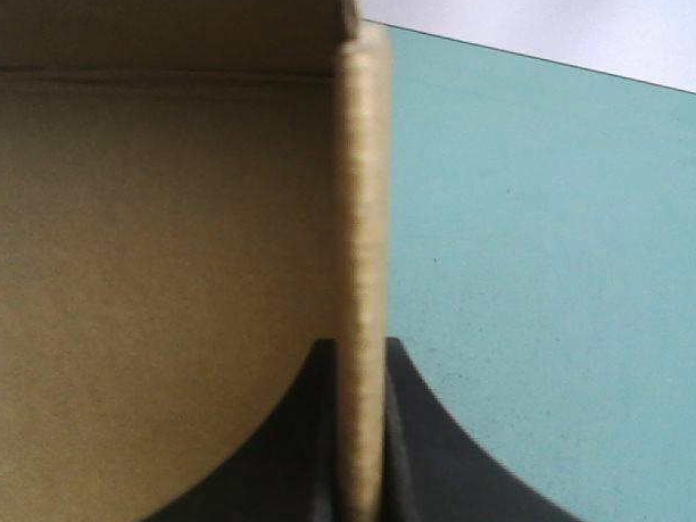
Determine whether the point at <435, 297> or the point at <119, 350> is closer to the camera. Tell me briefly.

The point at <119, 350>, by the look of it.

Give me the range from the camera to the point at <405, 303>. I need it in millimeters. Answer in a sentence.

I'd say 428 mm.

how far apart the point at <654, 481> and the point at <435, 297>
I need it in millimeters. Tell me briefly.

Around 191 mm, point to point.

